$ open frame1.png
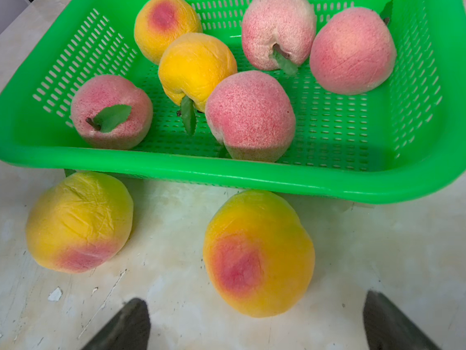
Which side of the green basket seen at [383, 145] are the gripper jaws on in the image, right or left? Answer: Left
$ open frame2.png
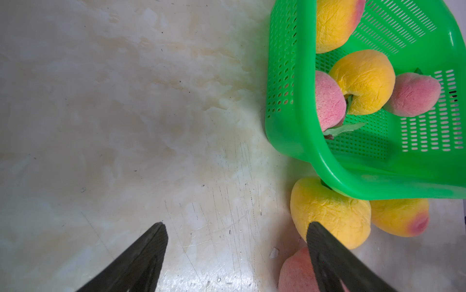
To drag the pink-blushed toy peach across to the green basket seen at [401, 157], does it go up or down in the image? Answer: Down
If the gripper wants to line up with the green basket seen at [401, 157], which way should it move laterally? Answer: Right
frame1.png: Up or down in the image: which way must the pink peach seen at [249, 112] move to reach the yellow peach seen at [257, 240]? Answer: Down
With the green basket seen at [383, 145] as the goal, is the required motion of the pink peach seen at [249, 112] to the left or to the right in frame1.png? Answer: Right
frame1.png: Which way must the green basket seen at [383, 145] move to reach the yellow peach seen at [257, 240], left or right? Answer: Left
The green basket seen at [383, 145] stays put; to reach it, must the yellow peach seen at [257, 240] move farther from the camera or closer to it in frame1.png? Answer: Farther
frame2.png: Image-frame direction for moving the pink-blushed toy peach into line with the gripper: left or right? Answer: Left
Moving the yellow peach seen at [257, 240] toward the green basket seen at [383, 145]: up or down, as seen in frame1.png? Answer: Up
